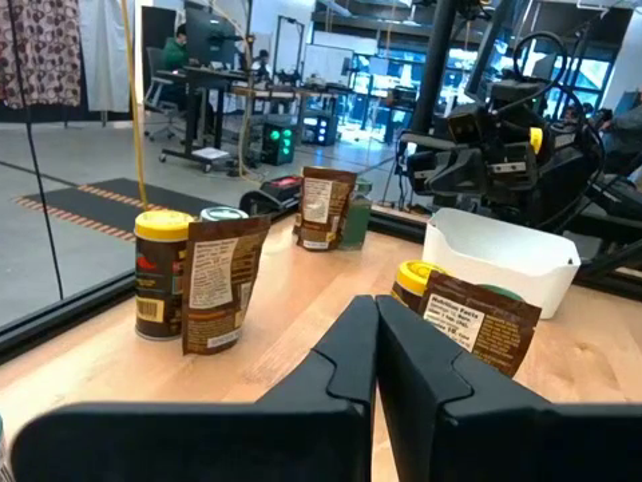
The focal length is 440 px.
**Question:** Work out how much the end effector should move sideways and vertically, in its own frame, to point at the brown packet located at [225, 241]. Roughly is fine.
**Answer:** 97 mm left / 62 mm down

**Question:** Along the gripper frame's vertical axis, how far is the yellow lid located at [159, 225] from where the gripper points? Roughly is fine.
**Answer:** 49 mm down

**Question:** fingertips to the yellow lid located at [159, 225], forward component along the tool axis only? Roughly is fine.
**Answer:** 237 mm

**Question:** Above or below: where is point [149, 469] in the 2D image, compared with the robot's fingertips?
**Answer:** below

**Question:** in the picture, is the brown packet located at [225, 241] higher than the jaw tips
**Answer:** yes

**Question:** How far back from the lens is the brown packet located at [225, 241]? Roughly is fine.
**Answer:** 352 mm

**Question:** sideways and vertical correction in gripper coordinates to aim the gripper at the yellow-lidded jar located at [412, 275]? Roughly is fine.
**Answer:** 52 mm right / 80 mm down

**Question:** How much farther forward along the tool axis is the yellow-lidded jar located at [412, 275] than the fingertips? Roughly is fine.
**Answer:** 211 mm

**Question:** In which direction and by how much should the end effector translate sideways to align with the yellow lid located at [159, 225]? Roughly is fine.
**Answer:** 150 mm left

